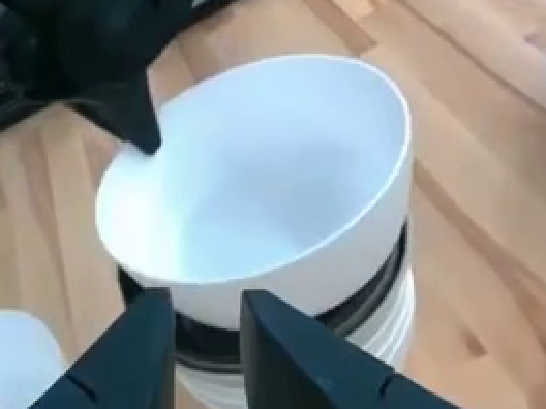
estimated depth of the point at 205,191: 0.38 m
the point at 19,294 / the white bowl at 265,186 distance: 0.33 m
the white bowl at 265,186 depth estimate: 0.37 m
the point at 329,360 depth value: 0.08 m
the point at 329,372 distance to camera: 0.08 m
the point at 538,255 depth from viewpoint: 0.46 m
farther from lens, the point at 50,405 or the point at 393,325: the point at 393,325
